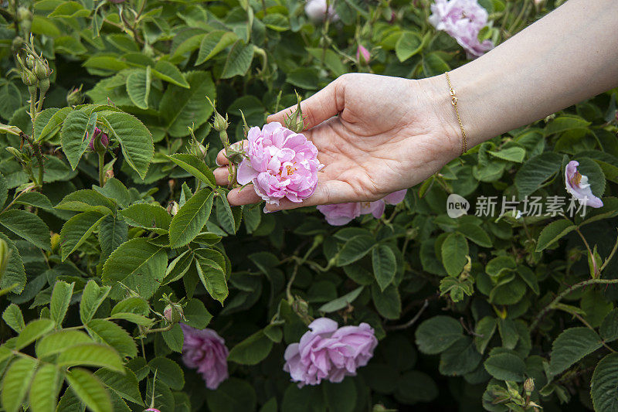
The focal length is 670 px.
How far does the camera sit from the gold bracelet in metres? Round it.
Answer: 0.46
Along the viewing direction, how far away is the green leaf near x=131, y=139 in metres? Round it.
Answer: 0.40
How long is the rose bloom near x=329, y=352, as best you can tell in metres? Round it.
Answer: 0.07
Tell me how long the green leaf near x=131, y=139 is, end to end. Report lengths in metres. Round it.
Answer: 0.04
